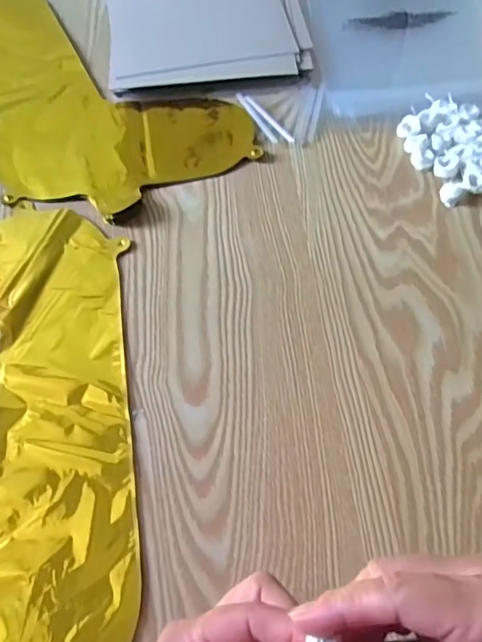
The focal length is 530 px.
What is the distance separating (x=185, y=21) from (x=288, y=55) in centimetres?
13.2

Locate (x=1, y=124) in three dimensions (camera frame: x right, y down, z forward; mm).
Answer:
(-249, -202, 559)

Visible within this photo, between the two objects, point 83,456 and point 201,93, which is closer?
point 83,456

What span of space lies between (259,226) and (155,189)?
107mm

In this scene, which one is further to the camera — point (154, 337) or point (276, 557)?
point (154, 337)

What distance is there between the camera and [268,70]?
1.894 feet

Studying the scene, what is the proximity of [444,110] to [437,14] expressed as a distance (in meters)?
0.177

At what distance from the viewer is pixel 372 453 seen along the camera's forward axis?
358 mm

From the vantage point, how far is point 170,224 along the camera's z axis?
48.0 cm

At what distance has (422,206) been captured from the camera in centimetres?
47.9

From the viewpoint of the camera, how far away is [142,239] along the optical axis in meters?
0.471

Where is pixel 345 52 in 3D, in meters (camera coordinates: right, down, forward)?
(0.113, -0.290, 0.595)

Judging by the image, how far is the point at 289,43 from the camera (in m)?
0.588

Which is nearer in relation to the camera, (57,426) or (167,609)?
(167,609)

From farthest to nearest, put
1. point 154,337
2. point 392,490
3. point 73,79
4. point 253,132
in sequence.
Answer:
1. point 73,79
2. point 253,132
3. point 154,337
4. point 392,490

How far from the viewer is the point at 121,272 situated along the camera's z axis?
0.450 meters

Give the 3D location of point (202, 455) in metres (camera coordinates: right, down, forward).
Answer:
(-0.027, 0.094, 0.362)

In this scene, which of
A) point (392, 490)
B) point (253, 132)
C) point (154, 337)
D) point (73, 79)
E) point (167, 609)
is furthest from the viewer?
point (73, 79)

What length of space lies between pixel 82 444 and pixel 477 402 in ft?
0.932

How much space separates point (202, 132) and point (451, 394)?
0.344 meters

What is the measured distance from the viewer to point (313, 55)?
23.14 inches

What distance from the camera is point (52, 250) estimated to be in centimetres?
46.3

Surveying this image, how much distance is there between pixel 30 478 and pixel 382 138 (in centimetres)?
43.7
